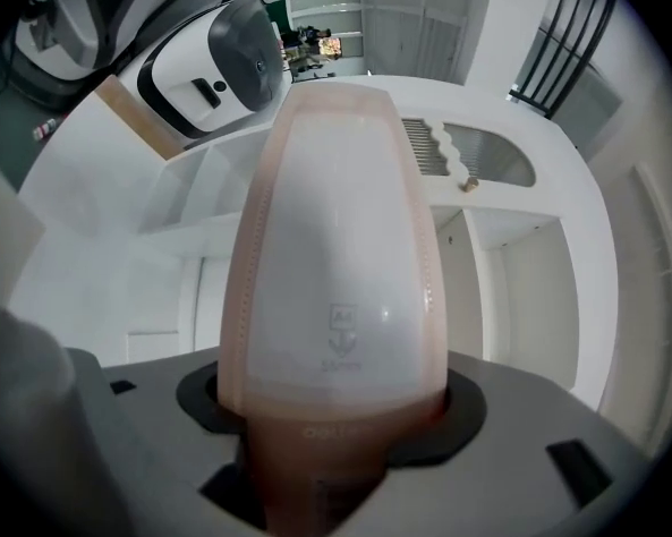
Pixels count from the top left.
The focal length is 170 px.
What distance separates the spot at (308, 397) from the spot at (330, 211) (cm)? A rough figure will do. I get 9 cm.
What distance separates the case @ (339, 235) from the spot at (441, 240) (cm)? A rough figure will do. I get 31 cm.
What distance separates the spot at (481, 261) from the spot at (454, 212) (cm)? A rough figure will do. I get 9 cm.
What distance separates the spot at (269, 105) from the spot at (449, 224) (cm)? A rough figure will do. I get 100 cm.
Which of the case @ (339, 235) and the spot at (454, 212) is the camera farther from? The spot at (454, 212) is further.
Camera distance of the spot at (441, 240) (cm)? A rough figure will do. 31 cm.
